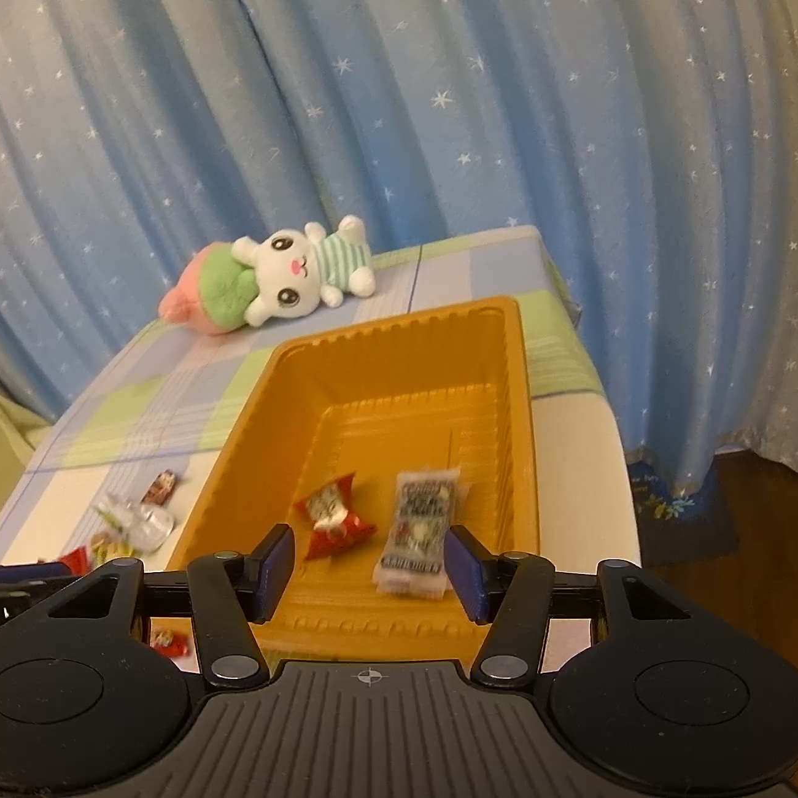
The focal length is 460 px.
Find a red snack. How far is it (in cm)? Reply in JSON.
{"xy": [337, 527], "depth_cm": 28.8}
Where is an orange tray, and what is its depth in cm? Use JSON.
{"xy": [419, 391], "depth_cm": 39.4}
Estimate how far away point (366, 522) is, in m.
0.289
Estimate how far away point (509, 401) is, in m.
0.259
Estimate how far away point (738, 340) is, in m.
0.756
